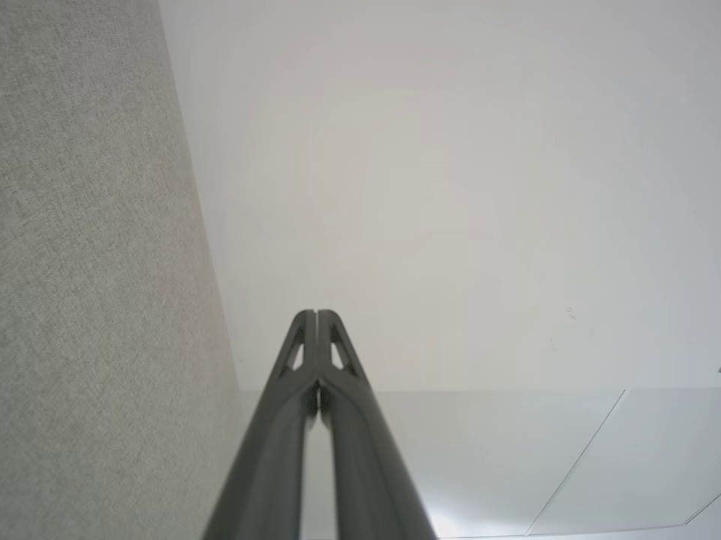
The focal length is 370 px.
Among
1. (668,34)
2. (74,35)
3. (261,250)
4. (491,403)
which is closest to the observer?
(74,35)

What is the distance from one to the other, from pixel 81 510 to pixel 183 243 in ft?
0.69

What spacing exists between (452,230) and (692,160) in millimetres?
324

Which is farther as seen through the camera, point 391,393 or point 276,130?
point 391,393

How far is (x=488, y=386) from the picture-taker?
2.659 feet

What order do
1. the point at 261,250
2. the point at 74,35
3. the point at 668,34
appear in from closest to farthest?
the point at 74,35 < the point at 668,34 < the point at 261,250

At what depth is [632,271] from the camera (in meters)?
0.63

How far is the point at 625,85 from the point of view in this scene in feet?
1.51

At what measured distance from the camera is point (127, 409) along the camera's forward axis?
0.743ft

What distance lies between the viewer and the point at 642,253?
0.61m

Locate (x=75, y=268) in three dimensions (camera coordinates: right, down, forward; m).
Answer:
(-0.150, -0.001, 0.178)

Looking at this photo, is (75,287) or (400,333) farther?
(400,333)

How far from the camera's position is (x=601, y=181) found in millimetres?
538

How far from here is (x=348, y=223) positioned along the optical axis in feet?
1.97

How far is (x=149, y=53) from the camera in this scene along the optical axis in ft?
0.86

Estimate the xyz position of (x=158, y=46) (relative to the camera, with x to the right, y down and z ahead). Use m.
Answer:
(-0.171, -0.191, 0.287)

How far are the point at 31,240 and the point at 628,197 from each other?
672 mm

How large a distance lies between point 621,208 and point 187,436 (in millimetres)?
636

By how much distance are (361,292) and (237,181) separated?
0.951 feet

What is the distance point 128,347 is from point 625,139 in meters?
0.61

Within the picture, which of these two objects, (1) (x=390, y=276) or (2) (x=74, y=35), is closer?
(2) (x=74, y=35)

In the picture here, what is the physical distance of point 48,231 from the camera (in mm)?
159

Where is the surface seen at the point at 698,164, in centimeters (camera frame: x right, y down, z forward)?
(45.9, -14.3, 51.9)
